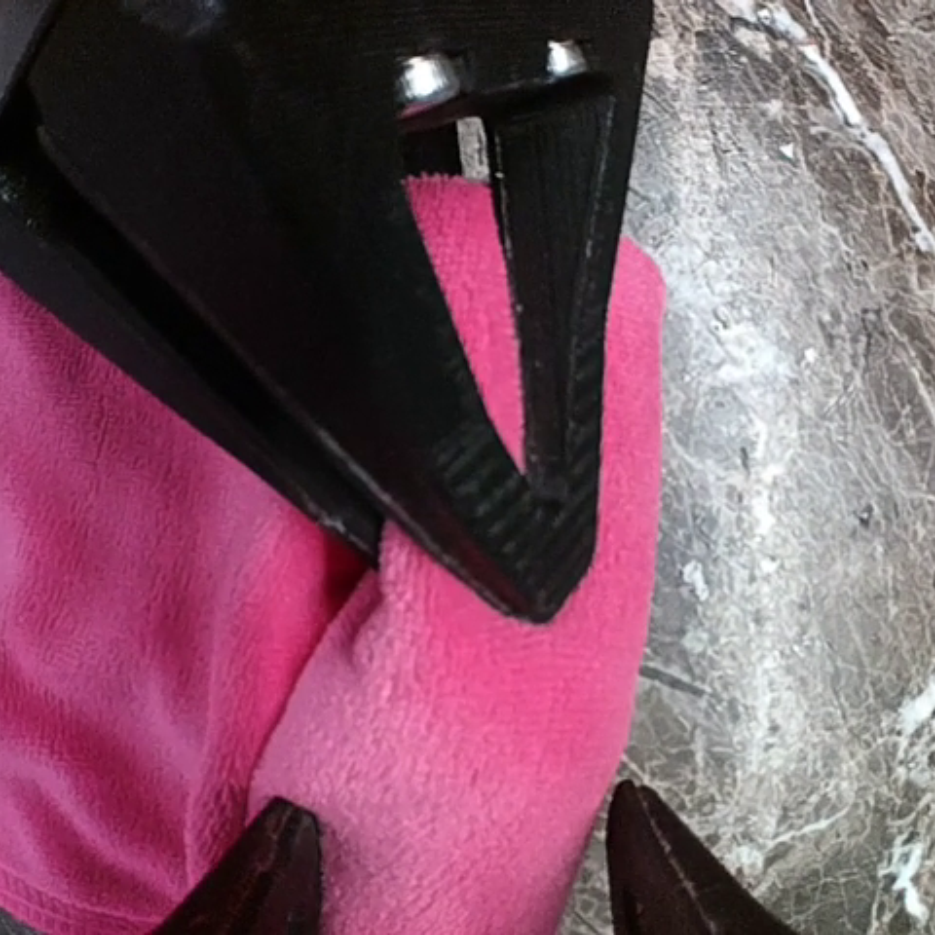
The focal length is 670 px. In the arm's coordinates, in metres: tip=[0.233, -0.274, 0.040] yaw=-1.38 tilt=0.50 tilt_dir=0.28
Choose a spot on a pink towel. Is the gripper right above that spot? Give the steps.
Pink towel: at (119, 651)
Where the gripper would land: (463, 824)
Gap right in the image ≈ -0.063 m
Gap up in the image ≈ 0.024 m
Image right, in the arm's axes = (cos(yaw), sin(yaw)) = (cos(-1.38), sin(-1.38)) = (0.190, -0.982)
Image up, in the arm's axes = (-sin(yaw), cos(yaw)) = (0.982, 0.190)
Move = gap right · image right + gap up · image up = -0.063 · (0.190, -0.982) + 0.024 · (0.982, 0.190) = (0.012, 0.066) m
New position = tip + move = (0.233, -0.274) + (0.012, 0.066) = (0.245, -0.208) m
Distance to move = √(0.012² + 0.066²) = 0.067 m
Lined up (within 0.02 m)? 0.067 ≥ 0.02, so no
